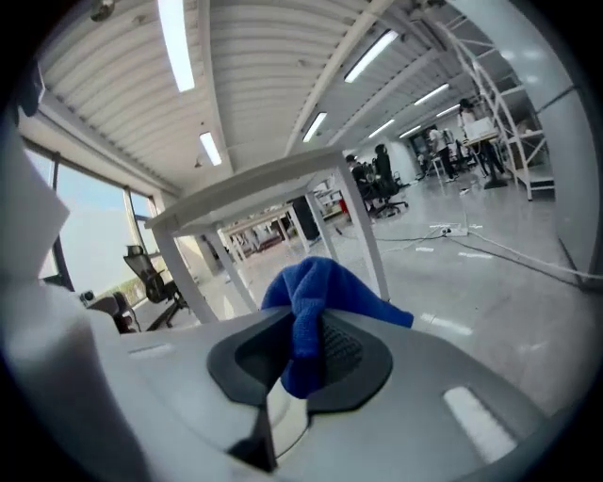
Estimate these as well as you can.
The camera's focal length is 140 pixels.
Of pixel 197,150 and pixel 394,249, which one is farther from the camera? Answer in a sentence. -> Pixel 197,150 is further away.
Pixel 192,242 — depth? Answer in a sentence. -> The camera is 2.76m from pixel 192,242.
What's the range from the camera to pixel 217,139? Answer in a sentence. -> It's roughly 2.27m from the lens.
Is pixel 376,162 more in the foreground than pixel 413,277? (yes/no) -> No.
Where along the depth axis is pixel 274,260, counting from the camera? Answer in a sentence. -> It's roughly 2.26m from the lens.
